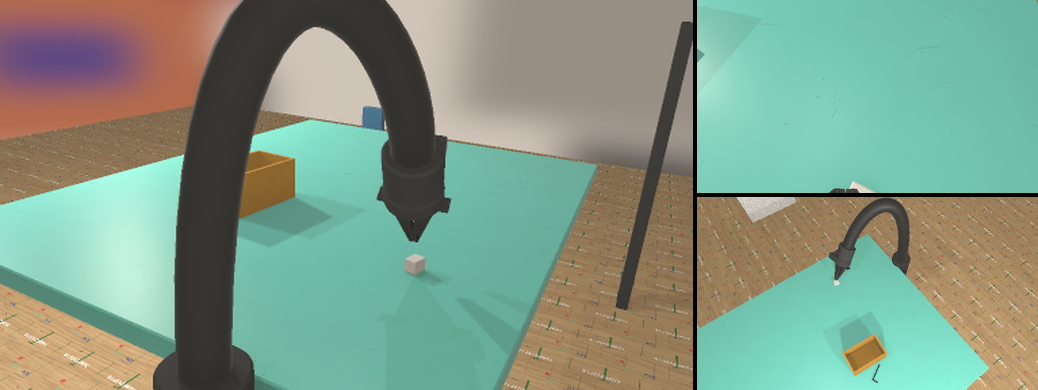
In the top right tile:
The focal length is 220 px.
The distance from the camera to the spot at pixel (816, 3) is 0.278 m.
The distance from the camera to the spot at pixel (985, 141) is 0.176 m.
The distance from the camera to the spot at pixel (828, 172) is 0.166 m.
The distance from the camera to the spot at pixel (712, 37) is 0.249 m.
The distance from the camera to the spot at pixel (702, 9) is 0.277 m.
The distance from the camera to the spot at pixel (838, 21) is 0.259 m.
